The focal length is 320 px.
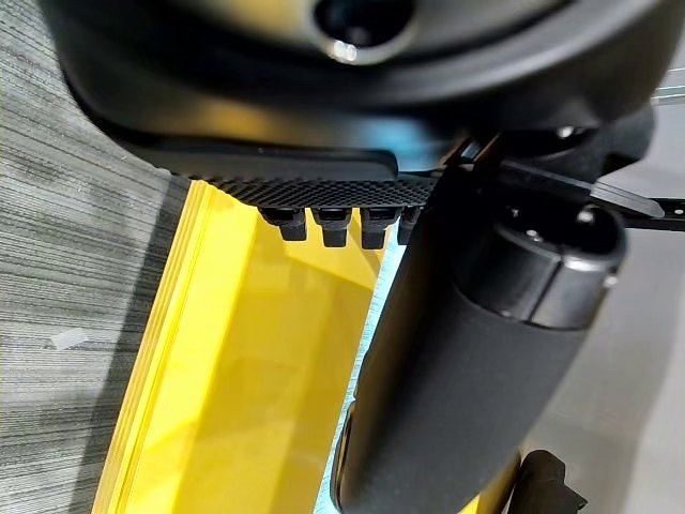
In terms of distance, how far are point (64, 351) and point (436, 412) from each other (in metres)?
0.60

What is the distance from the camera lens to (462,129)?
0.165ft

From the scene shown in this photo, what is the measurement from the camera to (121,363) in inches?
20.43

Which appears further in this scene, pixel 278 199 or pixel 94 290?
pixel 94 290

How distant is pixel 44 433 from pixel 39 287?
21.3cm

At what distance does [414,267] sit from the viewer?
0.208 ft

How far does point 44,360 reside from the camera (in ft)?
1.46

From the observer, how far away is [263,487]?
0.57 meters

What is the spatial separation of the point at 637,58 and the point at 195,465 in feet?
1.92

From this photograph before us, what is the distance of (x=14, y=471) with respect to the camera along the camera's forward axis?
1.424 feet

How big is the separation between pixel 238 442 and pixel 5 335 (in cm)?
34.1

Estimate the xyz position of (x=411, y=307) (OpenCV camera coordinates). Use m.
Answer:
(0.010, 0.008, 0.064)

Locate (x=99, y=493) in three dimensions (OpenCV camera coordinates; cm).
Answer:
(-33.0, 28.4, 40.6)

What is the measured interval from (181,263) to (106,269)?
17.8cm

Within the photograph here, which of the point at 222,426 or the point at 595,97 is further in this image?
the point at 222,426

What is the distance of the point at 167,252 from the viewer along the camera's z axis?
1.787 feet

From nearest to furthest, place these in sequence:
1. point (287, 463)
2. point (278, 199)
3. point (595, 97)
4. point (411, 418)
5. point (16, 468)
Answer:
point (595, 97)
point (411, 418)
point (278, 199)
point (16, 468)
point (287, 463)

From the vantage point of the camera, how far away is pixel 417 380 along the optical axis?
0.07m

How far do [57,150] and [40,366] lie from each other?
29.6 centimetres

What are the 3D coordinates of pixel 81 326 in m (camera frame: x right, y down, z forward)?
(-0.406, 0.083, 0.474)

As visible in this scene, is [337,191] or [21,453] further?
[21,453]

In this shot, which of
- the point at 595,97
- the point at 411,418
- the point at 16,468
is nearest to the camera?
the point at 595,97

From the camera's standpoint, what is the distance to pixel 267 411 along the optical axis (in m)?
0.55
